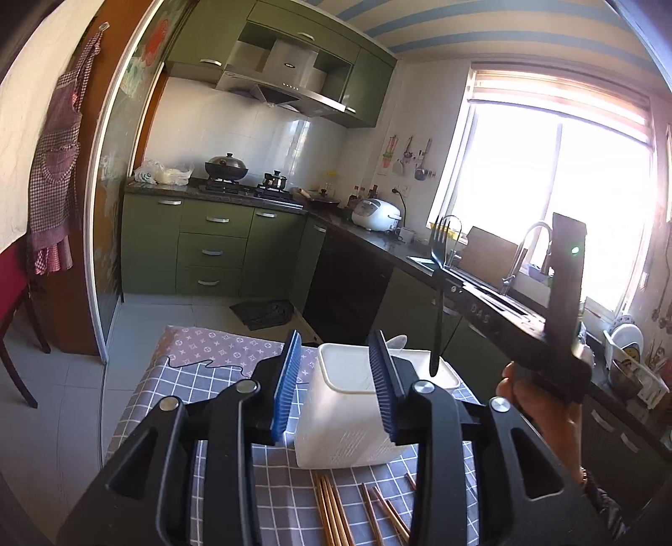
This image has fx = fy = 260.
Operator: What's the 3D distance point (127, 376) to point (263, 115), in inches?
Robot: 82.4 inches
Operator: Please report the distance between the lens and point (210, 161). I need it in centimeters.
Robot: 150.9 centimeters
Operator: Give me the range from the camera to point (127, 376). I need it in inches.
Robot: 35.1 inches
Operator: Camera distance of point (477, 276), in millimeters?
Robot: 1272 millimeters
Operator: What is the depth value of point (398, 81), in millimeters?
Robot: 1773 millimeters
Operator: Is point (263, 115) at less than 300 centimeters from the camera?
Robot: yes
